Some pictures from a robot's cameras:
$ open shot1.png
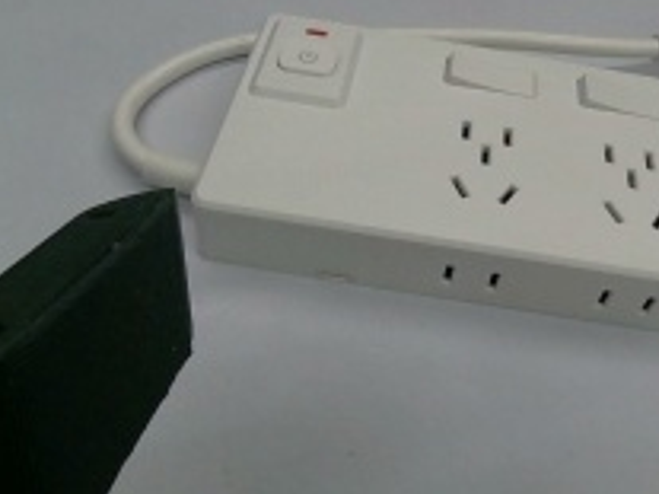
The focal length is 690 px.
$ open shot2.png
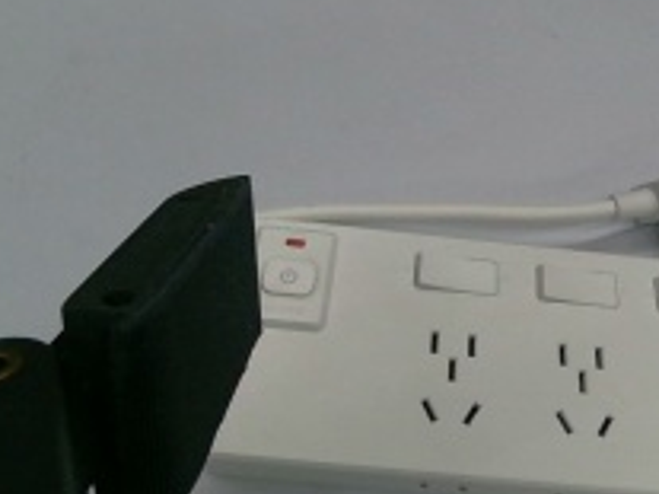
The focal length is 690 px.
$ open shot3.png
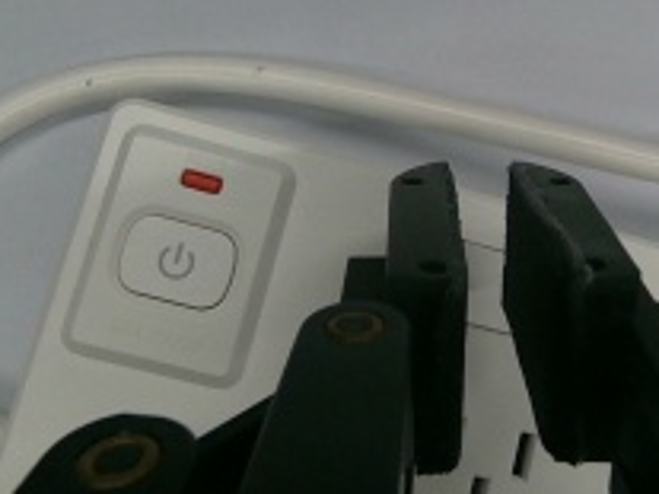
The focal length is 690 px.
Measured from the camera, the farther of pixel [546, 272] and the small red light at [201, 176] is the small red light at [201, 176].
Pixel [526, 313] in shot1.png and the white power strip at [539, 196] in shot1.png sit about 3.4 cm from each other.
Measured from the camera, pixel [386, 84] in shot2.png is 32.1 cm away.
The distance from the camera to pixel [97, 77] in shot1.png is 24.8 cm.
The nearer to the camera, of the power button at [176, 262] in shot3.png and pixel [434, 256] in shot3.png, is pixel [434, 256] in shot3.png.
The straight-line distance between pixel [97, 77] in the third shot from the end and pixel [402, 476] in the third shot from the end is 16.9 cm.
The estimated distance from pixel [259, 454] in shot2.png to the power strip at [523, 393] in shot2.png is 8.6 cm.
